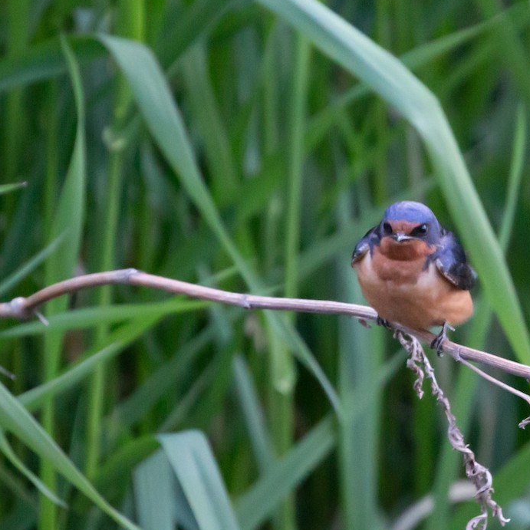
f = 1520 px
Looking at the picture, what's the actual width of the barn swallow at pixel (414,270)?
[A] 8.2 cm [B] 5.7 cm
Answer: [B]
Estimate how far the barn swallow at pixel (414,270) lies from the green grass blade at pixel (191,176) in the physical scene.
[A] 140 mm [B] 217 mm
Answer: [A]
